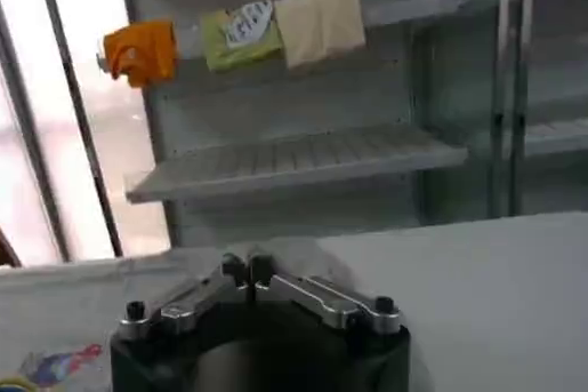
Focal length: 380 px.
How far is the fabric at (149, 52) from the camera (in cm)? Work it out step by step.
True size ≈ 18.4 cm
Edge pixels: (107, 61), (175, 48)
Size in the image = √((175 − 107)² + (61 − 48)²) = 69 px
Depth = focal length × true size / size in the image = 380 × 18.4 / 69 = 101.3 cm
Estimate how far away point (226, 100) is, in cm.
132.7
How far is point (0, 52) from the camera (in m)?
1.61
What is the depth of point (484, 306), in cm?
31.1
